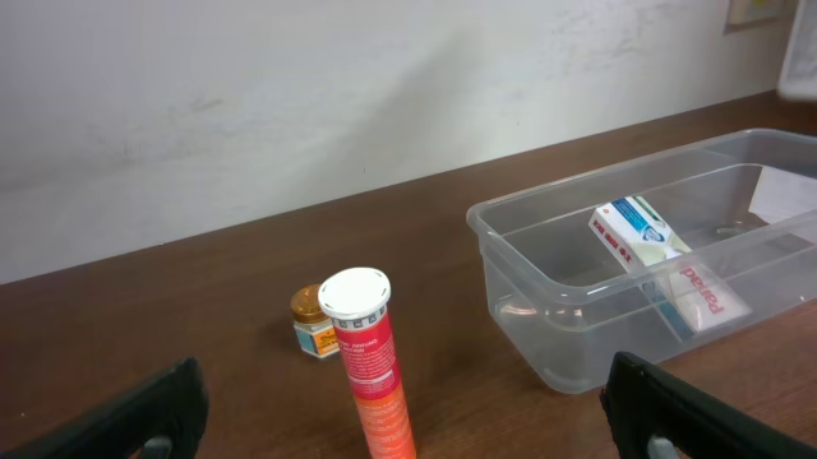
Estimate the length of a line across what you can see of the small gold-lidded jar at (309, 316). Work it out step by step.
True size ≈ 6.0 cm
Edges: (301, 290), (323, 358)
Apparent size = √((323 − 301)² + (358 − 290)²) = 71 px
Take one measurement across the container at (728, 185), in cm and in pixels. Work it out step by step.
True size ≈ 16.1 cm
Edges: (634, 159), (688, 349)
Apparent size = √((688 − 634)² + (349 − 159)²) = 198 px
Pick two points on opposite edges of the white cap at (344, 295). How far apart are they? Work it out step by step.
True size ≈ 3.2 cm
Edges: (319, 302), (389, 284)
Apparent size = √((389 − 319)² + (302 − 284)²) = 72 px
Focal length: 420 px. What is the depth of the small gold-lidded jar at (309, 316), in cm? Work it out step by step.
Distance = focal length × true size ÷ apparent size = 420 × 6.0 ÷ 71 = 35.5 cm
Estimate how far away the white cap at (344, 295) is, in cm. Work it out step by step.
Distance = focal length × true size ÷ apparent size = 420 × 3.2 ÷ 72 = 18.7 cm
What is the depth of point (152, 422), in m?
0.076
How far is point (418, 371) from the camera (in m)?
0.323
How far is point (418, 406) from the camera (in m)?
0.294
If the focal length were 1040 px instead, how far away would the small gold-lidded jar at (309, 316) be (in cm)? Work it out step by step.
Distance = focal length × true size ÷ apparent size = 1040 × 6.0 ÷ 71 = 87.9 cm
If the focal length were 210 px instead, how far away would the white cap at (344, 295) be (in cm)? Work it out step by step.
Distance = focal length × true size ÷ apparent size = 210 × 3.2 ÷ 72 = 9.3 cm
